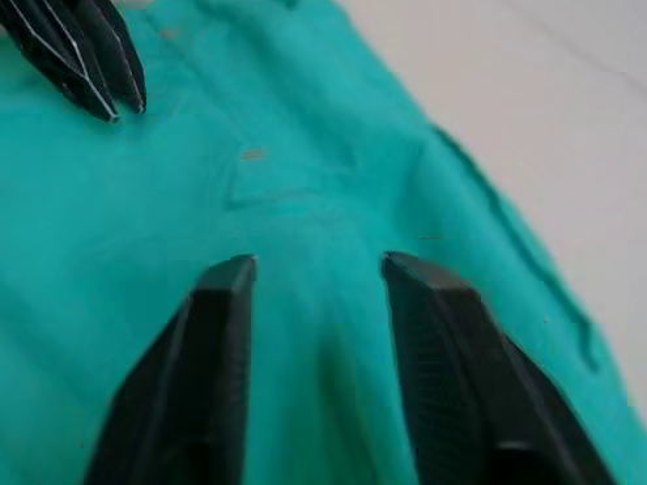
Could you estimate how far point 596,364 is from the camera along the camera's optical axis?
0.488 ft

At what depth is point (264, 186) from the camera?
173mm

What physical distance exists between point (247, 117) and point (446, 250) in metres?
0.09

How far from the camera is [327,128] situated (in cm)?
19.0

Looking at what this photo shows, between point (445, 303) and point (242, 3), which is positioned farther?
point (242, 3)

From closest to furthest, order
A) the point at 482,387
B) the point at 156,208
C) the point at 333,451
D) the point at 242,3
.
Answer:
the point at 482,387
the point at 333,451
the point at 156,208
the point at 242,3

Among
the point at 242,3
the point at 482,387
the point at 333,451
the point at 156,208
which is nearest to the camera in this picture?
the point at 482,387

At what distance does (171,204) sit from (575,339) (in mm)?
131

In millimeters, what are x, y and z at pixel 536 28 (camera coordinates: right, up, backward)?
(119, 120, -285)

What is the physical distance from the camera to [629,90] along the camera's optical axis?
25.6 cm

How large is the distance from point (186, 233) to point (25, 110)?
87 mm

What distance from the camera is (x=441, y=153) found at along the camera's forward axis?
181mm

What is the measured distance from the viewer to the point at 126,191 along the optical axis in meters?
0.17

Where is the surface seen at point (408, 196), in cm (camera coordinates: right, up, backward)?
(2.9, 1.6, -17.7)

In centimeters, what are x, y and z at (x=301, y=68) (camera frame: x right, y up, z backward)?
(-0.9, 7.1, -20.6)

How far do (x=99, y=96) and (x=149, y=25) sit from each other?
78 millimetres

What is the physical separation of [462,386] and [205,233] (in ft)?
0.36

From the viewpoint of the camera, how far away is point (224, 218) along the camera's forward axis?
16.3cm

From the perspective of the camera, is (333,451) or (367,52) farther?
(367,52)

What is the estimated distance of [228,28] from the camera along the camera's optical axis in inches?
9.03

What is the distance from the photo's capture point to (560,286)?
0.527 ft

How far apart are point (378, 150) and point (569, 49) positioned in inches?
6.37
